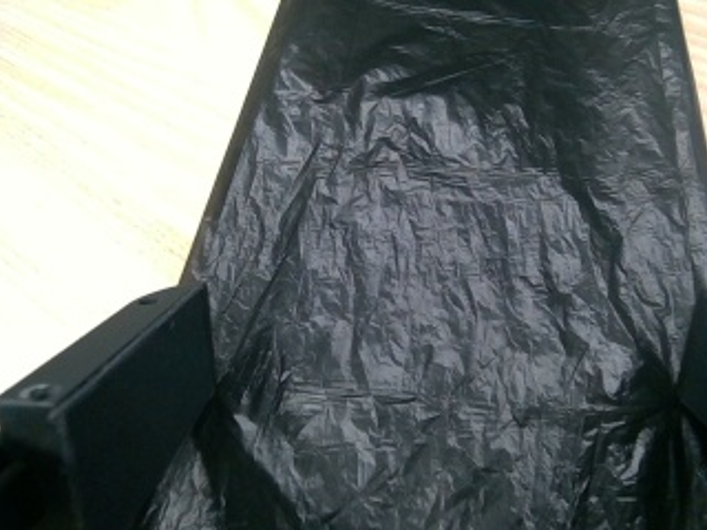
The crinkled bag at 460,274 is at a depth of 0.093 metres.
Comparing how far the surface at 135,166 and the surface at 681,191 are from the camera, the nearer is the surface at 681,191.
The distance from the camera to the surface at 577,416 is 0.080 metres.
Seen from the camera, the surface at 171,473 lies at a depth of 0.082 metres.
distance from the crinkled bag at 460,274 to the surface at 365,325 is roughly 0.021 metres
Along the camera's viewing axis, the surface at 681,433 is 0.077 metres out.
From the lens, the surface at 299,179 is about 0.104 metres away.
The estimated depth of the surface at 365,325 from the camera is 0.090 metres.
